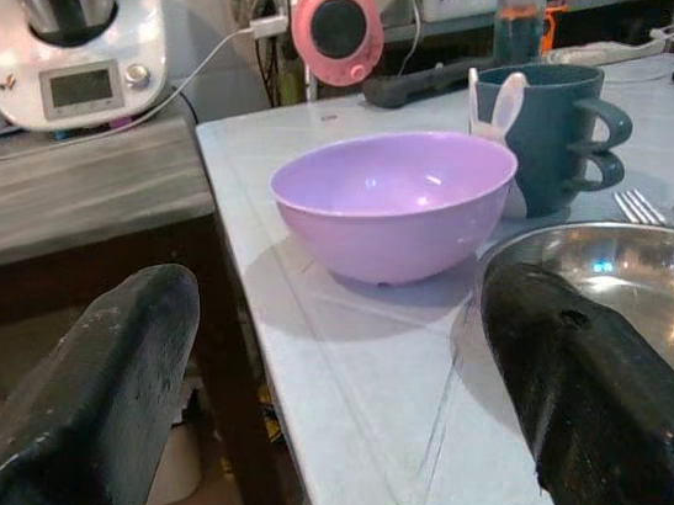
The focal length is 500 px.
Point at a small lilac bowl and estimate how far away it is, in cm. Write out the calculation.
Pixel: (364, 216)
Edges: (289, 226), (507, 189)
Size in the image = √((507 - 289)² + (226 - 189)²) = 221 px
True size ≈ 11.4 cm
Depth = focal length × true size / size in the image = 500 × 11.4 / 221 = 25.8 cm
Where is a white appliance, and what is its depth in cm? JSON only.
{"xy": [72, 40], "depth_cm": 77.3}
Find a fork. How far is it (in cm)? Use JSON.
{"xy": [641, 212], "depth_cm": 33.0}
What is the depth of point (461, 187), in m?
0.31
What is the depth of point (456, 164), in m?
0.32
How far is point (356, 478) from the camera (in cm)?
18.7
